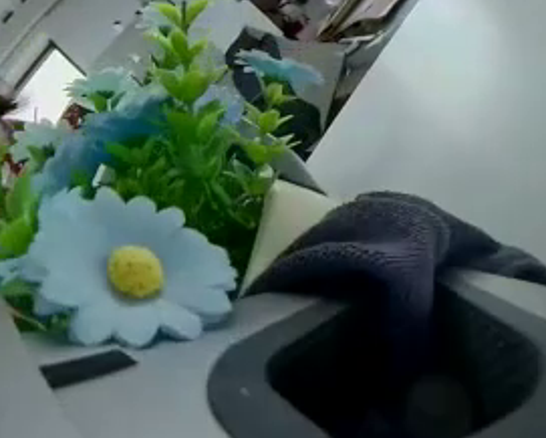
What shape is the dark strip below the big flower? A thin, slanted rectangle
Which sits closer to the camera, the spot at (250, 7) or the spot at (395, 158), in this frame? spot at (395, 158)
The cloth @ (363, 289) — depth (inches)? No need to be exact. 4
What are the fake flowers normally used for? They are normally used to decorate a space.
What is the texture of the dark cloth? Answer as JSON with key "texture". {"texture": "woven or knitted"}
